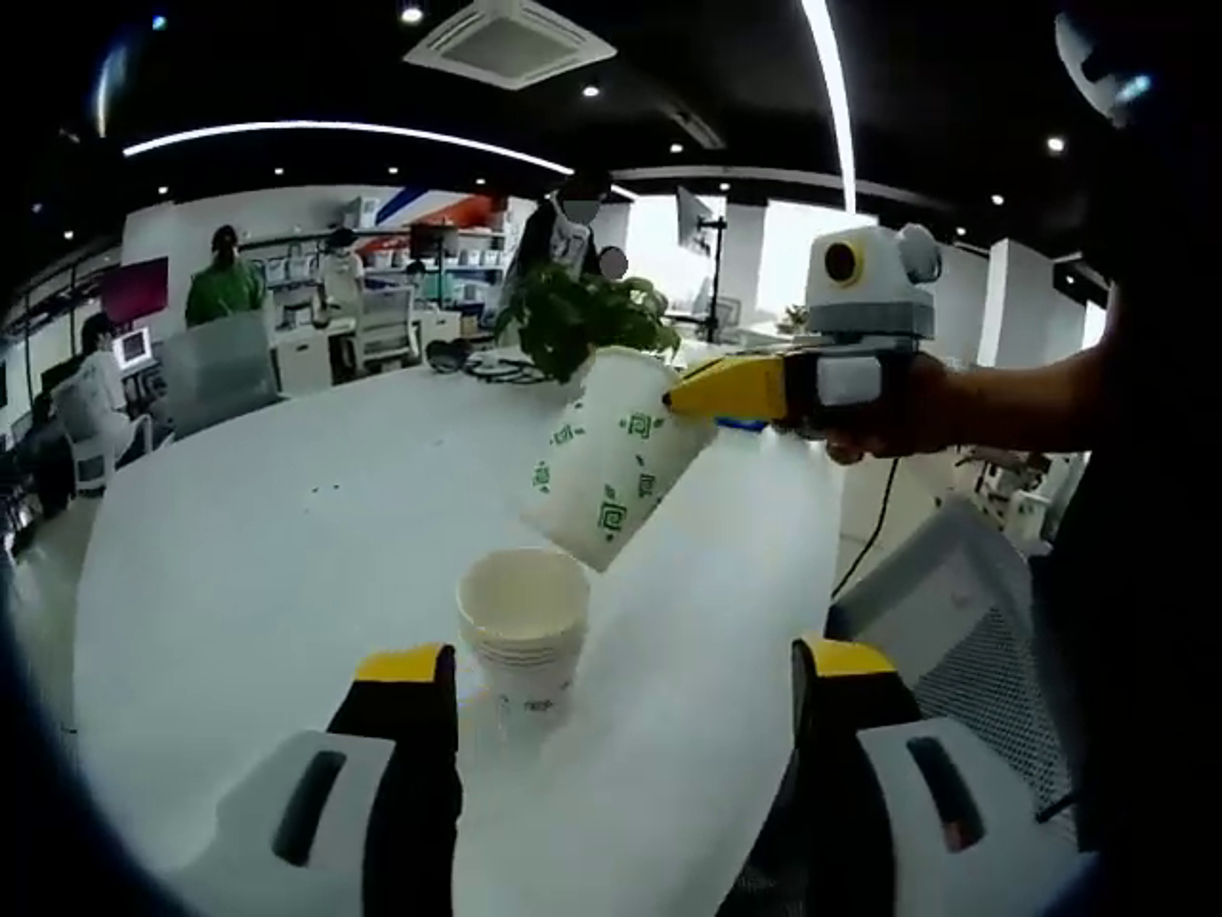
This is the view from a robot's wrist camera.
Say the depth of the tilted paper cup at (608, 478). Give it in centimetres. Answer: 15.9 cm or so.
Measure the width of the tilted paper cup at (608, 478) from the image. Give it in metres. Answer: It's about 0.057 m across.
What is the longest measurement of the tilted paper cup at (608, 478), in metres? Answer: It's about 0.085 m long.
